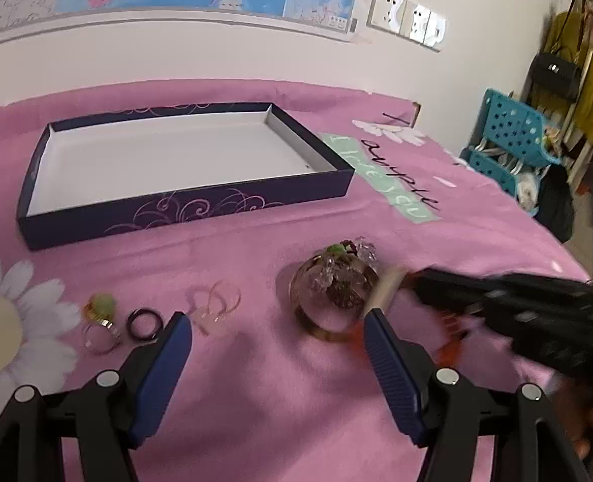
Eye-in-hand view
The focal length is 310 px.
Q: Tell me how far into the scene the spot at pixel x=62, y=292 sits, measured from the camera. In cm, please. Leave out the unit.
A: 15.7
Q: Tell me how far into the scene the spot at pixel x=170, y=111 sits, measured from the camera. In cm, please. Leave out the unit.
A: 33.6
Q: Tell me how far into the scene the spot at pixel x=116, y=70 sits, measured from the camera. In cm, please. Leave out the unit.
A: 33.7
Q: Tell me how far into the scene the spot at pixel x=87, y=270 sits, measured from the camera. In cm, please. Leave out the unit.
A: 17.6
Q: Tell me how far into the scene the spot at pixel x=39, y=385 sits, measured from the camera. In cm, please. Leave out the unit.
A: 11.0
